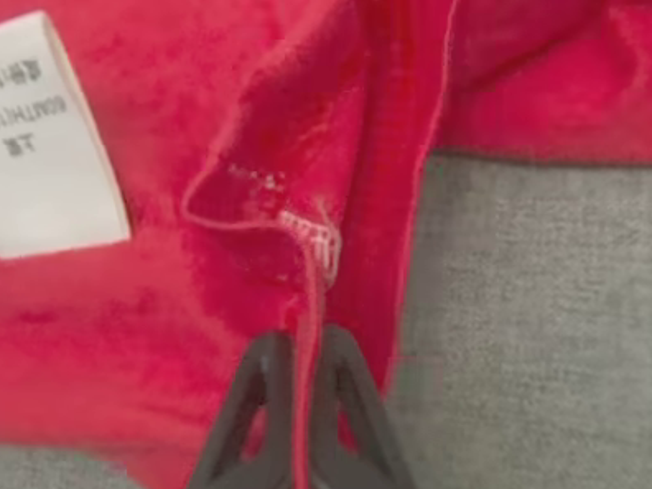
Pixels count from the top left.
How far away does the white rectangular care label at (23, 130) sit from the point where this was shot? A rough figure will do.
13 cm

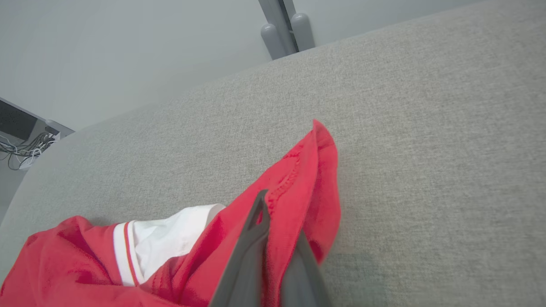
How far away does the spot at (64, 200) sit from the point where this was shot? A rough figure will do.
29 cm

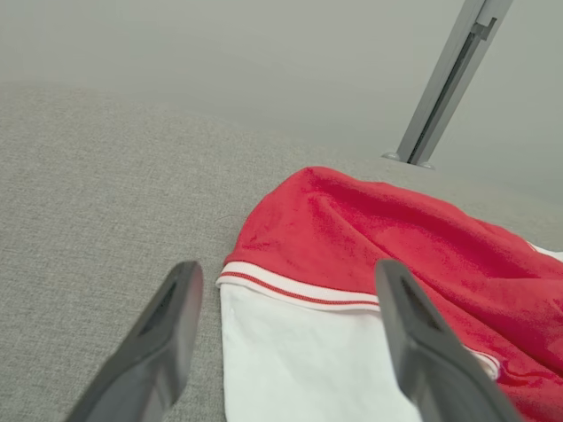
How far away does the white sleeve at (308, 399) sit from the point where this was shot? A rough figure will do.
20 cm

